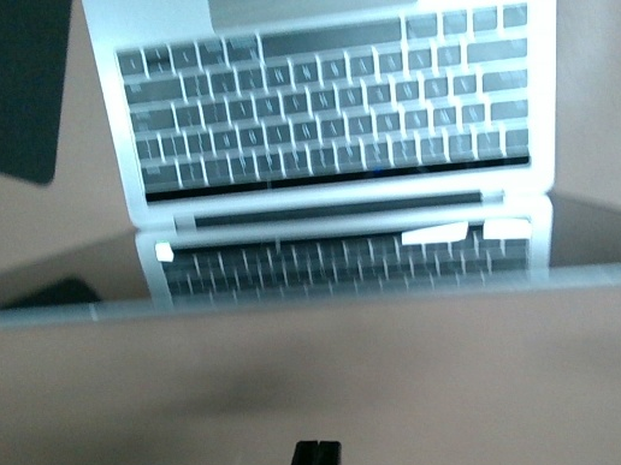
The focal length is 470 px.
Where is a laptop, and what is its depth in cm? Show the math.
Pixel: (254, 108)
Opposite edges: (110, 119), (554, 119)
Size in pixels = 554 − 110 = 444 px
True size ≈ 30.2 cm
Depth = focal length × true size ÷ size in pixels = 470 × 30.2 ÷ 444 = 32.0 cm
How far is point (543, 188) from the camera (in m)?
0.316
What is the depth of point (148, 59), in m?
0.310
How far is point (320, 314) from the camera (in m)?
0.355
